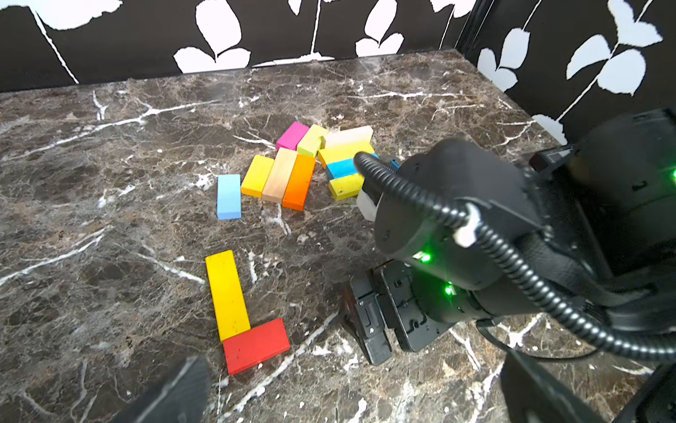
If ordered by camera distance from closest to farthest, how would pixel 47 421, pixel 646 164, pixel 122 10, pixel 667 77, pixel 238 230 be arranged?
pixel 646 164 < pixel 47 421 < pixel 238 230 < pixel 122 10 < pixel 667 77

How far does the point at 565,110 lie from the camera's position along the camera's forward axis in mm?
677

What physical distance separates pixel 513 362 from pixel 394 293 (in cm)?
15.5

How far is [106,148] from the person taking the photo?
43.3 cm

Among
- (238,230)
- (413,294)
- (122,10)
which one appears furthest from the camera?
(122,10)

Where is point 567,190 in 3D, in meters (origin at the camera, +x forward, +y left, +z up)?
(0.167, -0.131, 0.011)

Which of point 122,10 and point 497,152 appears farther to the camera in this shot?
point 497,152

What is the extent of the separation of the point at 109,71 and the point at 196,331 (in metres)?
0.472

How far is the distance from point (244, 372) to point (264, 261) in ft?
0.374

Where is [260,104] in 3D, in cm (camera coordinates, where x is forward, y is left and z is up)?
(54.1, 13.8, 18.1)

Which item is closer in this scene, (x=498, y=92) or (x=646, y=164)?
(x=646, y=164)

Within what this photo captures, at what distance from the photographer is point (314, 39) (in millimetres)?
656

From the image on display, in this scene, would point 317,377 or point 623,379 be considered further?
point 623,379

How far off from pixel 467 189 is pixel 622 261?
0.243 feet

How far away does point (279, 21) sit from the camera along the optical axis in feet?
1.956

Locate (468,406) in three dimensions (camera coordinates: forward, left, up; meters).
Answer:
(0.327, -0.140, -0.192)

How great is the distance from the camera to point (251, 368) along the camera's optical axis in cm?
31.3

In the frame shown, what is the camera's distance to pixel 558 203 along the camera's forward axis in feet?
0.529

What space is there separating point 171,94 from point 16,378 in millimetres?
400

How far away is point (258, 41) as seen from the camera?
1.994 ft

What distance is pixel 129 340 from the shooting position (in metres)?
0.312

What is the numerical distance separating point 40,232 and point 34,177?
8.4 cm

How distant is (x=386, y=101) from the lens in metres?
0.615
